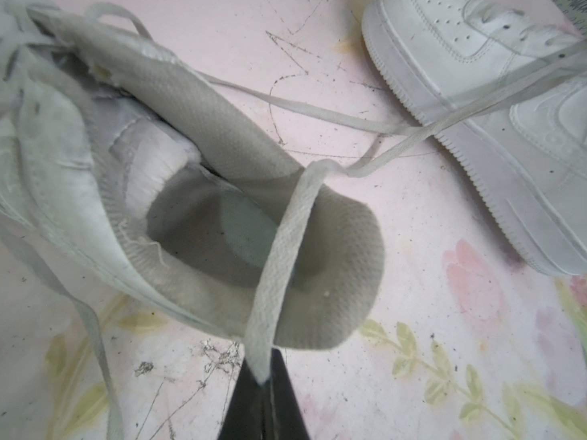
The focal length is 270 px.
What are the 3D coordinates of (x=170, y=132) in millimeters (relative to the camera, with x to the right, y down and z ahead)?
(-51, -34, 104)

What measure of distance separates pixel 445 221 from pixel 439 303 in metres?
0.068

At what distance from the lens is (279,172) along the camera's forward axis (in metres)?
0.112

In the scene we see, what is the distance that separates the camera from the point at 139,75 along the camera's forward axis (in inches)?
3.12

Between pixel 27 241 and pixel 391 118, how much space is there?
28.9 centimetres

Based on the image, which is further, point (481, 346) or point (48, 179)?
point (481, 346)

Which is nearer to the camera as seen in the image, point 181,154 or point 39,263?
point 181,154

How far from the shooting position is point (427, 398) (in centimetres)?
21.3

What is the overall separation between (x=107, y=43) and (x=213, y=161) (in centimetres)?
5.6

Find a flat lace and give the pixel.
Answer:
(281,249)

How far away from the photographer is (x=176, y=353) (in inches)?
6.06

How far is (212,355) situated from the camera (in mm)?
162

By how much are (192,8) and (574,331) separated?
436 millimetres

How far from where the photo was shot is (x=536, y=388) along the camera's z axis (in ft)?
0.836

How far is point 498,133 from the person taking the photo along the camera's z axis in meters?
0.220

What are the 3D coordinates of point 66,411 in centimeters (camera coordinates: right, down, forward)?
(-11.7, 9.3, 12.8)

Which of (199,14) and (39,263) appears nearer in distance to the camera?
(39,263)

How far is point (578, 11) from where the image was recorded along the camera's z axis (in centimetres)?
49.7
